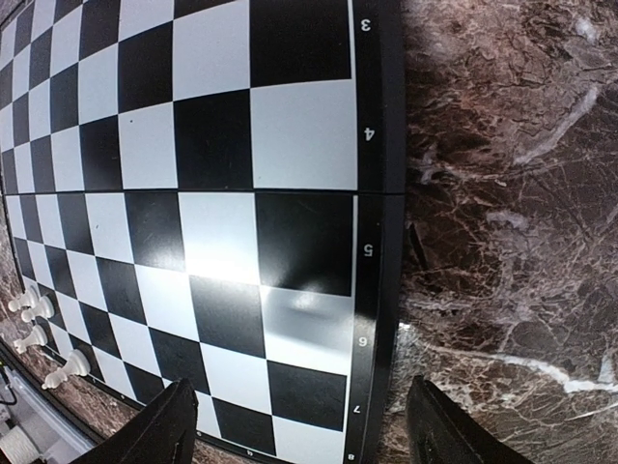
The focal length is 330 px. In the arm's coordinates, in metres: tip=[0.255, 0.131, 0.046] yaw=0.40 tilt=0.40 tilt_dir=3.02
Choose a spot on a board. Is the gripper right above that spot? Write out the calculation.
Board: pixel (205, 168)
Where the gripper would land: (321, 365)
Error right in the picture ≈ -0.042 m
Error up in the picture ≈ 0.069 m
Picture right, in the arm's axes = (cos(yaw), sin(yaw)) = (cos(0.40), sin(0.40)) = (0.921, 0.389)
Picture up, in the arm's axes = (-sin(yaw), cos(yaw)) = (-0.389, 0.921)
Move = error right × picture right + error up × picture up = -0.042 × (0.921, 0.389) + 0.069 × (-0.389, 0.921) = (-0.066, 0.047) m
New position = tip + move = (0.255, 0.131) + (-0.066, 0.047) = (0.189, 0.178) m
Distance to move = √((-0.066)² + 0.047²) = 0.081 m
Lined up (within 0.02 m)? 0.081 ≥ 0.02, so no
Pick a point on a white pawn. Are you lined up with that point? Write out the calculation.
White pawn: pixel (78, 366)
Where the gripper would land: (321, 365)
Error right in the picture ≈ -0.164 m
Error up in the picture ≈ -0.054 m
Picture right, in the arm's axes = (cos(yaw), sin(yaw)) = (cos(0.40), sin(0.40)) = (0.921, 0.389)
Picture up, in the arm's axes = (-sin(yaw), cos(yaw)) = (-0.389, 0.921)
Move = error right × picture right + error up × picture up = -0.164 × (0.921, 0.389) + (-0.054) × (-0.389, 0.921) = (-0.130, -0.114) m
New position = tip + move = (0.255, 0.131) + (-0.130, -0.114) = (0.125, 0.017) m
Distance to move = √((-0.130)² + (-0.114)²) = 0.173 m
Lined up (within 0.02 m)? 0.173 ≥ 0.02, so no
